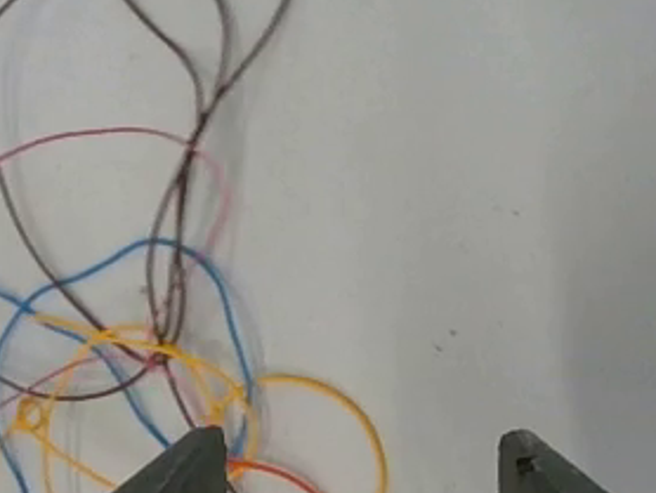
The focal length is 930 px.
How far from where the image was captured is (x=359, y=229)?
28.9 cm

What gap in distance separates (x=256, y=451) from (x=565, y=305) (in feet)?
0.381

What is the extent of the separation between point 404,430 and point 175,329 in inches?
3.85

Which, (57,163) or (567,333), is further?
(57,163)

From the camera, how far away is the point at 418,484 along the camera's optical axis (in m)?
0.268

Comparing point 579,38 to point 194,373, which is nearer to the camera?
point 579,38

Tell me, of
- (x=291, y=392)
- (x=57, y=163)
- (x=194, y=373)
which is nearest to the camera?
(x=291, y=392)

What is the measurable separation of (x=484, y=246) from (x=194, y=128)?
121 millimetres

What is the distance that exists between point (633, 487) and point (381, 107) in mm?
135

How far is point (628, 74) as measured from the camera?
0.247 meters

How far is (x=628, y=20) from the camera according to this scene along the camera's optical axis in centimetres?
24.8

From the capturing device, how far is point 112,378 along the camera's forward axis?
1.127 ft

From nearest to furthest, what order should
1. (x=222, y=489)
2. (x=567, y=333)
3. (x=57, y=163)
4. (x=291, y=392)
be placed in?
(x=222, y=489) < (x=567, y=333) < (x=291, y=392) < (x=57, y=163)

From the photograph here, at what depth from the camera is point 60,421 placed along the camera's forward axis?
358 millimetres

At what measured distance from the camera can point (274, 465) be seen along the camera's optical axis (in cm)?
29.8

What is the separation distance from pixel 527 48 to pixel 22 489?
257mm

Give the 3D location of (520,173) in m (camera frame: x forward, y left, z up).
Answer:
(0.261, -0.054, 0.020)

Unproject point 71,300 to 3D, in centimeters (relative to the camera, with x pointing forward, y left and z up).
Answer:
(35.8, 9.8, -2.1)

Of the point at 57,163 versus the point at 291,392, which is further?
the point at 57,163

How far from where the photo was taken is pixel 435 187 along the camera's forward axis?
0.276 meters

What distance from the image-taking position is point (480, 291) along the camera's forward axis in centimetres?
26.4

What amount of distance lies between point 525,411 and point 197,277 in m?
0.129

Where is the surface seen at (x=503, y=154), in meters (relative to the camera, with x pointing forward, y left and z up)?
(0.265, -0.050, 0.026)
